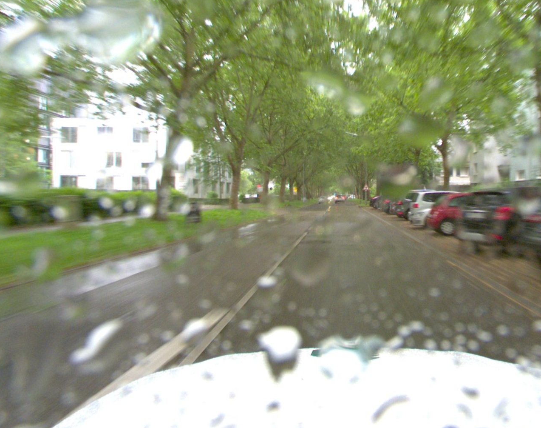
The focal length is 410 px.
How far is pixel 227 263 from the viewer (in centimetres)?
1020

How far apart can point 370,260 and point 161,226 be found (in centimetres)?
1325

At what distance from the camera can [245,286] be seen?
7.51 meters

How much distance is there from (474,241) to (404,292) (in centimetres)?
416

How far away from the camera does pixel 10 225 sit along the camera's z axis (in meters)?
19.7

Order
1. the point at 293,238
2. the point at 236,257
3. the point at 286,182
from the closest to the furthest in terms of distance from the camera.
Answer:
the point at 236,257 → the point at 293,238 → the point at 286,182

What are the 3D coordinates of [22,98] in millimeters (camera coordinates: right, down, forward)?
(-11361, -5463, 21448)

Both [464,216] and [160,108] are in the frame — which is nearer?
[464,216]

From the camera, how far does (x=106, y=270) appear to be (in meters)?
11.9

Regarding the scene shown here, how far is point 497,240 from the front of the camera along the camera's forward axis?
864 cm

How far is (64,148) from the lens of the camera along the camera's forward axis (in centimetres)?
6210

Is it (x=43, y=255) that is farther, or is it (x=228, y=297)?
(x=43, y=255)

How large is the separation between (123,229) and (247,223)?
7483mm

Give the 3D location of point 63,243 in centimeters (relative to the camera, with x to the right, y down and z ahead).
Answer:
(-600, 84, 1370)

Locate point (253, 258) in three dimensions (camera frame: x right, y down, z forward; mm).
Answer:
(-331, 1106, 10920)

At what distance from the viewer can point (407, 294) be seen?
6.32 meters

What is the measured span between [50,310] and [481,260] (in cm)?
816

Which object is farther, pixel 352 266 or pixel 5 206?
pixel 5 206

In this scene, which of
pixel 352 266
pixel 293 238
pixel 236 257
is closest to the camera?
pixel 352 266

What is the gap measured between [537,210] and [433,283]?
2.22 metres

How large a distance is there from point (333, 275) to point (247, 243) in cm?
679

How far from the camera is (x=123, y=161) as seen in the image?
60.7 meters

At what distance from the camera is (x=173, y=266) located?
10.3 meters
